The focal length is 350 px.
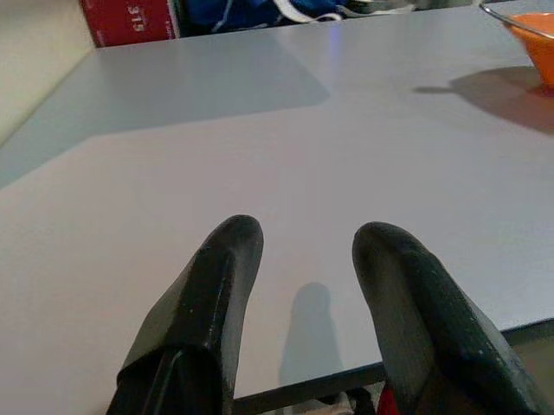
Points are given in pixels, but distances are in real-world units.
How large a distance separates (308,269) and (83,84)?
0.428m

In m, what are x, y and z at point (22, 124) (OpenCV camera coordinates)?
(-0.268, -0.084, 0.359)

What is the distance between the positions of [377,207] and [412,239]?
4.97 inches

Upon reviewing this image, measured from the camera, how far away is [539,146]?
0.824 ft

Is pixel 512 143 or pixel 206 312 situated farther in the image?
pixel 512 143

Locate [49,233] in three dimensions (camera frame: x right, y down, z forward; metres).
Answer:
(-0.143, 0.017, 0.215)

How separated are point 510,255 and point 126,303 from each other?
0.190 meters

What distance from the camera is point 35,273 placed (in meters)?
0.187

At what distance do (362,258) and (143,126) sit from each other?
290mm

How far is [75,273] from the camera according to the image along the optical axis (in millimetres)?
185

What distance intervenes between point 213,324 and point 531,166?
0.252 meters

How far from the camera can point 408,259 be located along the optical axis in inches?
2.96

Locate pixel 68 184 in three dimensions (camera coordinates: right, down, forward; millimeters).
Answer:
(-158, -16, 259)

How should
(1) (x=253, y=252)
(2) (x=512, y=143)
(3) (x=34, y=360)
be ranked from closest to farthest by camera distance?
(1) (x=253, y=252)
(3) (x=34, y=360)
(2) (x=512, y=143)

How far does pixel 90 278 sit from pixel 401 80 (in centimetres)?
34.5

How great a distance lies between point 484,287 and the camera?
159 millimetres

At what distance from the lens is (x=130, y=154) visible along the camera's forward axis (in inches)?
11.31

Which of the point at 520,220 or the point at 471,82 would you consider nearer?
the point at 520,220

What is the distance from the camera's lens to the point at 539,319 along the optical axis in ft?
0.480

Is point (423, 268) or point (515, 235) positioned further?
point (515, 235)

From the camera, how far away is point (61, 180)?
26.4 cm

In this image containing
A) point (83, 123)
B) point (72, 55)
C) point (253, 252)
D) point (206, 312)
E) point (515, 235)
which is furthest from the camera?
point (72, 55)

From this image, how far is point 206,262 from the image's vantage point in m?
0.073
